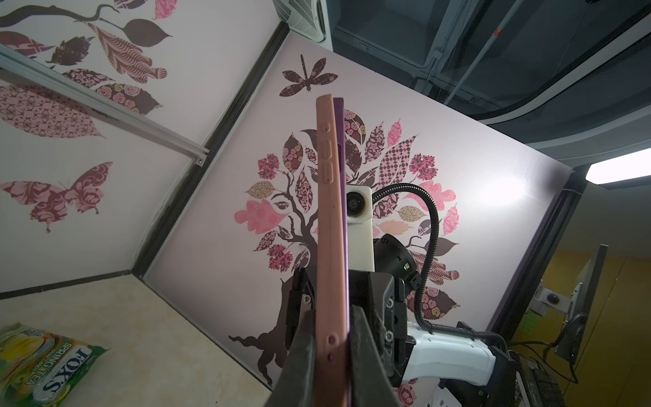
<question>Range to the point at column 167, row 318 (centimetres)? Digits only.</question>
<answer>63.1</answer>
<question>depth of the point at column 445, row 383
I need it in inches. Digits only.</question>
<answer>15.3</answer>
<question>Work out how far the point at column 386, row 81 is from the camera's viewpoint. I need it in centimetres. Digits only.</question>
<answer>77.4</answer>
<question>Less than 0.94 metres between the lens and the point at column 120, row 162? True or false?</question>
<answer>True</answer>
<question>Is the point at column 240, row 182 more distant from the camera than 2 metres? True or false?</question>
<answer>False</answer>
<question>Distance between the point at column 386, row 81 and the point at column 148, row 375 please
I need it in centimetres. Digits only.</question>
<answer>96.1</answer>
